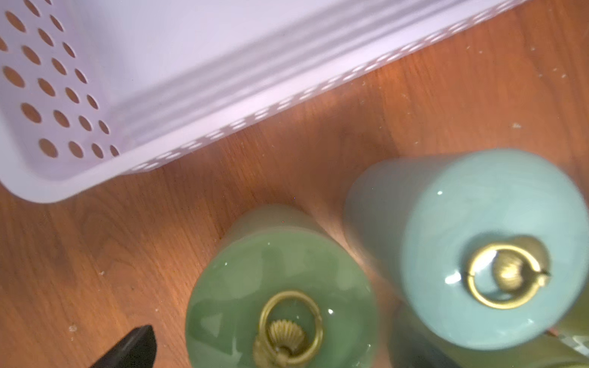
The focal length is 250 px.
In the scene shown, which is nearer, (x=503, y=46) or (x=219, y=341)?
(x=219, y=341)

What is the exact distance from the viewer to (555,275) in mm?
106

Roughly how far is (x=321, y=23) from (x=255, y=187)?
0.376 feet

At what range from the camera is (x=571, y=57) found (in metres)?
0.201

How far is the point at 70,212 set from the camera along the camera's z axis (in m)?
0.165

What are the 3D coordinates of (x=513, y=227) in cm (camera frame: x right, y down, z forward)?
(8.2, 1.5, 10.2)

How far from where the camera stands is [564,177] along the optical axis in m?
0.108

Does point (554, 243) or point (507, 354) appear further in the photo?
point (507, 354)

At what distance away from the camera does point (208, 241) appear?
179mm

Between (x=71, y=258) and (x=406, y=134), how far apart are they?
0.254 meters

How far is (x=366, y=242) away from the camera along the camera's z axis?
5.53 inches

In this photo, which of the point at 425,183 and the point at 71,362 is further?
the point at 71,362

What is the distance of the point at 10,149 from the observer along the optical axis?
87mm

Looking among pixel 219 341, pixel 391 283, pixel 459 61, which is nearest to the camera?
pixel 219 341

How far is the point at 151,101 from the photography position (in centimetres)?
16.7

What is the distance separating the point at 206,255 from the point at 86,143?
9.9cm

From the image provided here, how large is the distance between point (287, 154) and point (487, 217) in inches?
4.57

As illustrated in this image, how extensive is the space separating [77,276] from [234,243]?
0.505ft

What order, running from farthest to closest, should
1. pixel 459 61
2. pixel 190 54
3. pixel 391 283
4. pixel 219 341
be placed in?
pixel 459 61 → pixel 190 54 → pixel 391 283 → pixel 219 341

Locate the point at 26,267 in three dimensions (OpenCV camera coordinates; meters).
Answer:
(-0.191, 0.056, 0.164)

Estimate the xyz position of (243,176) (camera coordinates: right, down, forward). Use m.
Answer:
(-0.037, -0.005, 0.179)

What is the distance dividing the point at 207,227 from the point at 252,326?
10.1 cm

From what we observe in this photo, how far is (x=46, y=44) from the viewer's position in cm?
12.3
